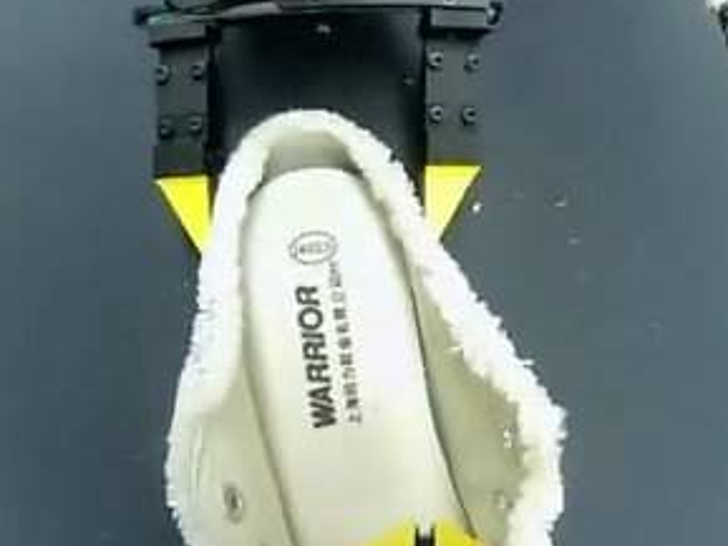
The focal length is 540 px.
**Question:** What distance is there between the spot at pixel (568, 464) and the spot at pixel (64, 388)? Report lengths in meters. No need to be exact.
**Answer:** Looks like 0.22 meters.

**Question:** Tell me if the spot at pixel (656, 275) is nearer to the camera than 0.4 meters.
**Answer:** yes

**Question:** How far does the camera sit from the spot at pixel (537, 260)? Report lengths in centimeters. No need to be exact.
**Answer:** The camera is 22 centimeters from the spot at pixel (537, 260).

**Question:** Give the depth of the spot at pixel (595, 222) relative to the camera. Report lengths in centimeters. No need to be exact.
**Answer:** 23 centimeters, roughly.

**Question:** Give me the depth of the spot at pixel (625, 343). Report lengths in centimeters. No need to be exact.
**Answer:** The spot at pixel (625, 343) sits about 22 centimeters away.

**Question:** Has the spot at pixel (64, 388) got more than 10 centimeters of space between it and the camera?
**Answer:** yes

